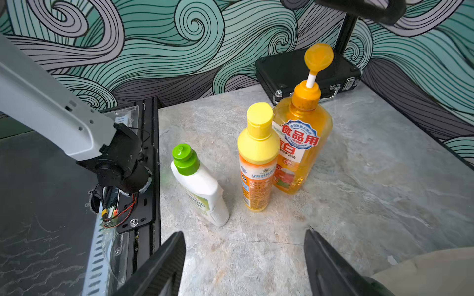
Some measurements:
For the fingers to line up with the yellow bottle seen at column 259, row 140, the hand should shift two centimetres to the right.
